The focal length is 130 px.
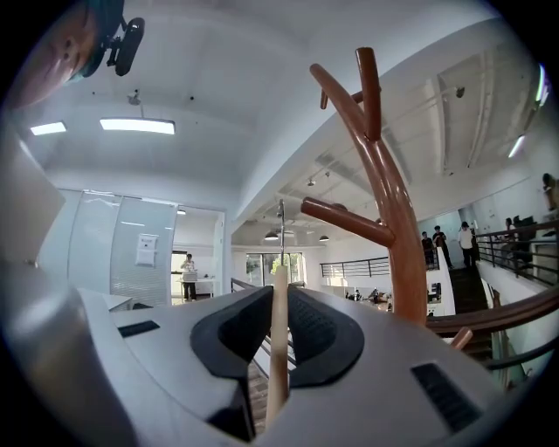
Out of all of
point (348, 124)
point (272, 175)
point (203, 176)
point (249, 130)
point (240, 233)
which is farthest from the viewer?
point (240, 233)

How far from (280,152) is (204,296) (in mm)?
4908

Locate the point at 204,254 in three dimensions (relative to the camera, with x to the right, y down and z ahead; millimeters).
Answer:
(-2446, 1015, 3822)

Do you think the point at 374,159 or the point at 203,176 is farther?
the point at 203,176

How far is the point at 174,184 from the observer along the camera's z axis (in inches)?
84.48

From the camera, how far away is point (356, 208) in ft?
16.686

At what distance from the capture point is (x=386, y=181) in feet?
0.346

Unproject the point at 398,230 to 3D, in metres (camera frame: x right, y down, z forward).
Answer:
(0.102, 0.007, 0.092)

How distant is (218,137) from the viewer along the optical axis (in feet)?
7.067

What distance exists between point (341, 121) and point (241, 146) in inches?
87.93

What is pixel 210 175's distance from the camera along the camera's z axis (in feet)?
8.355

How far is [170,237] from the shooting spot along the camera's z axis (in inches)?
77.37

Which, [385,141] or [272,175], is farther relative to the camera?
[385,141]

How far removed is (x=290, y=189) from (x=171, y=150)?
315.0 centimetres

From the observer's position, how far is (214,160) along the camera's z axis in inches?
104.99

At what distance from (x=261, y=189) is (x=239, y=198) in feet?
3.568

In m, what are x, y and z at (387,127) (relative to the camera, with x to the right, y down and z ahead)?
(2.328, -2.107, 2.041)

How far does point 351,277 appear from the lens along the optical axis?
18.694ft

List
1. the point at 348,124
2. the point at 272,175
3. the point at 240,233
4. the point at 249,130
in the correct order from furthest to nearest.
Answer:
1. the point at 240,233
2. the point at 249,130
3. the point at 272,175
4. the point at 348,124

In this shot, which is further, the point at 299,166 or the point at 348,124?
the point at 299,166

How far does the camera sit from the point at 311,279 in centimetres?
633.3

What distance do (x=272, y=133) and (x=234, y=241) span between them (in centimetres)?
440.8

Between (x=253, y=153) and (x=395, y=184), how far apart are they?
2.420 m
